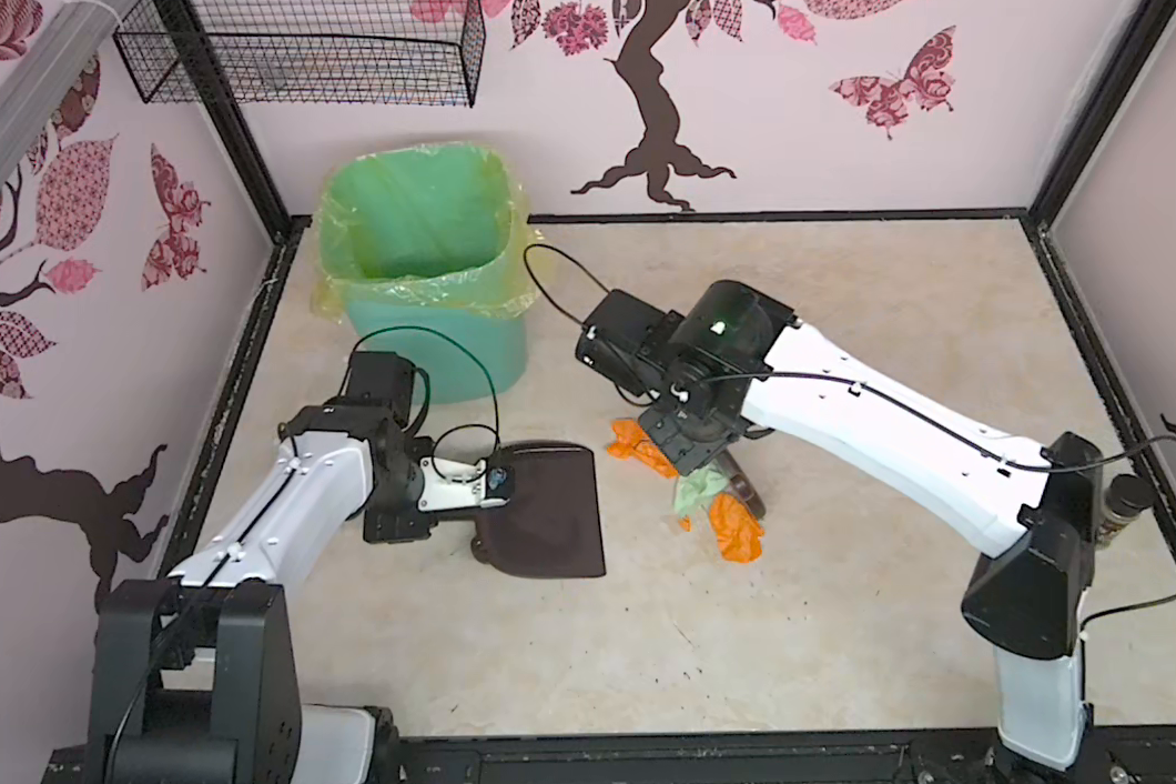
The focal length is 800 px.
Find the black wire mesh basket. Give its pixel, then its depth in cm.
(334, 20), 96.4 cm
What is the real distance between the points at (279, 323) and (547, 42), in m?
0.532
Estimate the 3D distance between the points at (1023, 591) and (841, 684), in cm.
41.7
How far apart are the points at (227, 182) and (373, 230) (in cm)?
28.0
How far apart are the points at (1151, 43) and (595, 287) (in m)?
0.783
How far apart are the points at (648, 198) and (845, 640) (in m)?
0.682
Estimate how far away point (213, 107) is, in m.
1.061
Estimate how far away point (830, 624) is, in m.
0.860
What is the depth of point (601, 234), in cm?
121.6
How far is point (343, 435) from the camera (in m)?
0.615
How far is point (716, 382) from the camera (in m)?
0.524
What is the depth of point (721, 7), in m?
1.021
